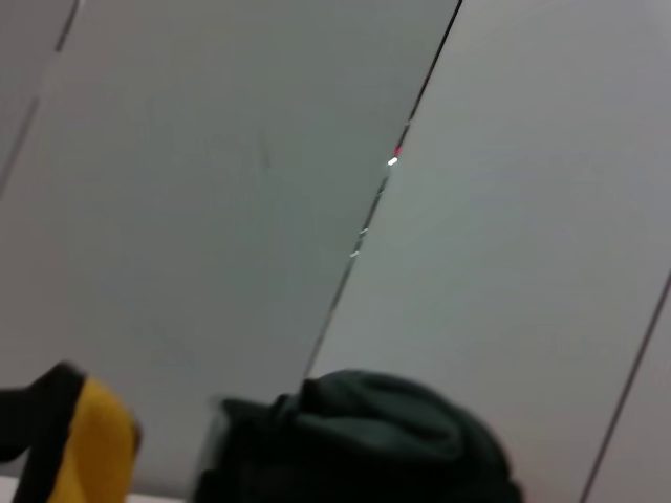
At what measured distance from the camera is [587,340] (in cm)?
59.6

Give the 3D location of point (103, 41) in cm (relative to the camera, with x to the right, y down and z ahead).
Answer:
(-22.5, -19.9, 60.2)

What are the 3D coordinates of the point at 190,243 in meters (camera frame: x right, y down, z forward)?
(-0.165, -0.011, 0.687)

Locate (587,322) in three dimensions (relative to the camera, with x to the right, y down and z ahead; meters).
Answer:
(0.229, 0.064, 0.596)

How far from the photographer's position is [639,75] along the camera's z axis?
0.604m

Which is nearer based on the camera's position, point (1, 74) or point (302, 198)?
point (1, 74)

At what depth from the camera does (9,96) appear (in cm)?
57.1

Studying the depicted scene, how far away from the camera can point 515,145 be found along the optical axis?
27.09 inches

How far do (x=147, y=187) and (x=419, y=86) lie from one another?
363 mm

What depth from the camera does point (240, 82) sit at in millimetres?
679

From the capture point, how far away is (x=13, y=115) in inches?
22.66

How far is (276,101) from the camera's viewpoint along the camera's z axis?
2.313 feet

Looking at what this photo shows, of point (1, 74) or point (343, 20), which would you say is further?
point (343, 20)

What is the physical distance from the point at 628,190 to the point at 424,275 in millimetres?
241

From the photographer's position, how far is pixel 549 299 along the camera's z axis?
0.626 metres

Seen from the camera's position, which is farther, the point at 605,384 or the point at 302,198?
the point at 302,198

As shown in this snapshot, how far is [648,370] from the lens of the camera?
563 mm

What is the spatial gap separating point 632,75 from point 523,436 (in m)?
0.361

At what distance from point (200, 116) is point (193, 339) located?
0.244 m

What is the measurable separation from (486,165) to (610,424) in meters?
0.295

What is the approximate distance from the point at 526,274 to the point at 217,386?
1.213ft
